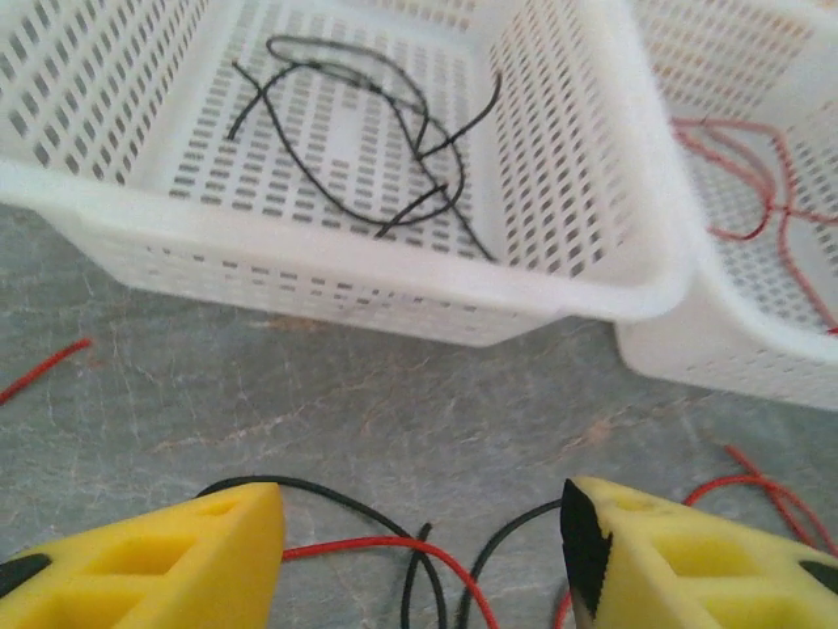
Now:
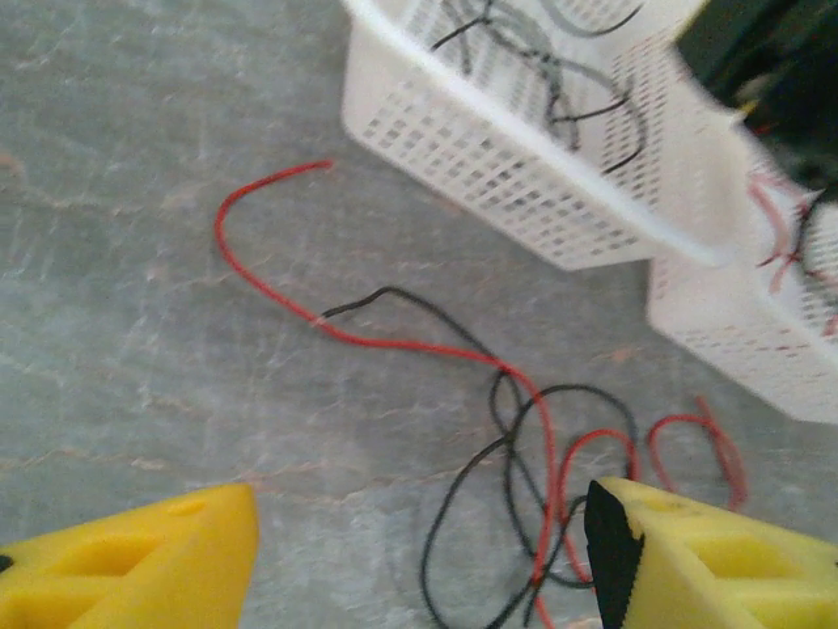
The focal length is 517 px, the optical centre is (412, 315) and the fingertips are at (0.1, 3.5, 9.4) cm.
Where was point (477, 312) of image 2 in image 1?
[368, 458]
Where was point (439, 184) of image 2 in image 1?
[269, 306]
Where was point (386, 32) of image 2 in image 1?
out of view
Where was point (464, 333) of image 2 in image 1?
[350, 504]
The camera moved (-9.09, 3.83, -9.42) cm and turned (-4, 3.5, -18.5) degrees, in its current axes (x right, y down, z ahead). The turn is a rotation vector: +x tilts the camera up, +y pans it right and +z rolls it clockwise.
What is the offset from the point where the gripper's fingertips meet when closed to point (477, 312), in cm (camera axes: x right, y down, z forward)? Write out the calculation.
In image 1: (368, 458)
Lens distortion: small
With the camera's turn undone = (368, 458) rotated by (4, -3.5, 18.5) degrees = (300, 395)
Shift in x = 300 - 477 = -177 px
Pixels from centre = 300 - 412 = -112 px
Depth = (focal length * move right - pixels from centre * move ahead) / shift = (517 * (-9.09) - (-112) * (-9.42)) / (-177) = (-4699.53 - 1055.04) / (-177) = -5754.57 / (-177) = 32.5 cm
Right of the camera = (x - centre x) * depth / focal length = (477 - 412) * 32.5 / 517 = 4.1 cm
Down from the camera = (y - centre y) * depth / focal length = (312 - 315) * 32.5 / 517 = -0.2 cm
From the fingertips = (right, down, depth) - fingertips = (4.1, -0.2, 32.5) - (0.1, 3.5, 9.4) = (4.0, -3.7, 23.1) cm
Between the fingers? no
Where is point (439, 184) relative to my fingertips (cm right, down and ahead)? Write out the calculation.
In image 1: (269, 306)
Lens distortion: small
With the camera's turn undone = (269, 306) rotated by (4, -3.5, 18.5) degrees = (250, 219)
Shift in x = 250 - 439 = -189 px
Pixels from centre = 250 - 412 = -162 px
Depth = (focal length * move right - pixels from centre * move ahead) / shift = (517 * (-9.09) - (-162) * (-9.42)) / (-189) = (-4699.53 - 1526.04) / (-189) = -6225.57 / (-189) = 32.9 cm
Right of the camera = (x - centre x) * depth / focal length = (439 - 412) * 32.9 / 517 = 1.7 cm
Down from the camera = (y - centre y) * depth / focal length = (184 - 315) * 32.9 / 517 = -8.3 cm
From the fingertips = (right, down, depth) - fingertips = (1.7, -8.3, 32.9) - (0.1, 3.5, 9.4) = (1.6, -11.8, 23.5) cm
Between the fingers? no
